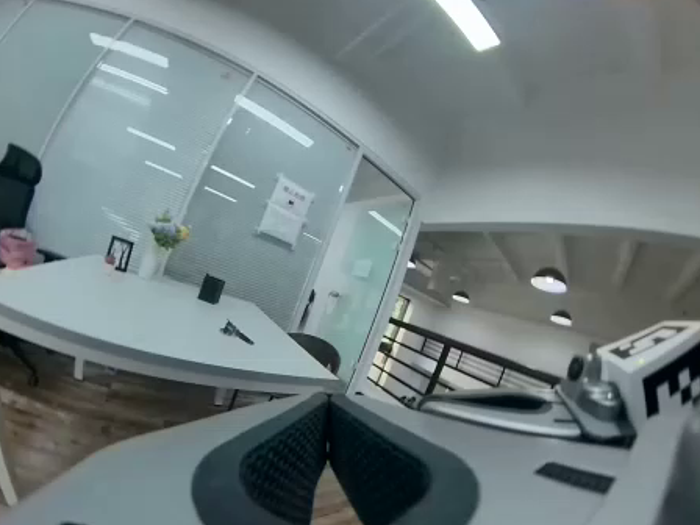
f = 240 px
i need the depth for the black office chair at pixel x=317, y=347 I'd estimate 154.3 centimetres.
